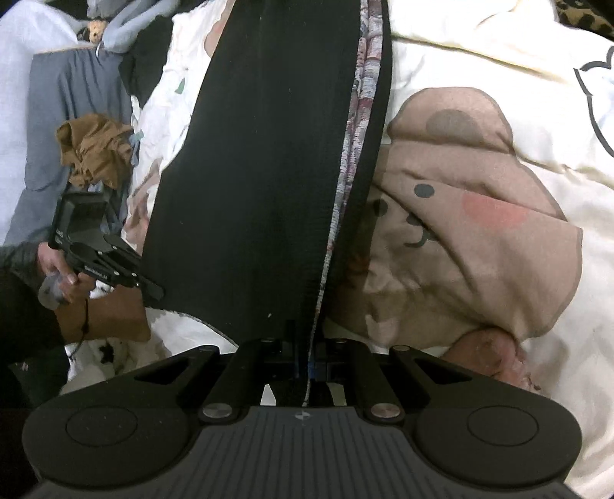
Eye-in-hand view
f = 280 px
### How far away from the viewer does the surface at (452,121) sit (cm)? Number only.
13.6

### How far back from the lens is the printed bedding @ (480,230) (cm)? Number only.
12.5

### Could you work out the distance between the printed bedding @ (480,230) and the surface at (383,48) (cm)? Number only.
13.7

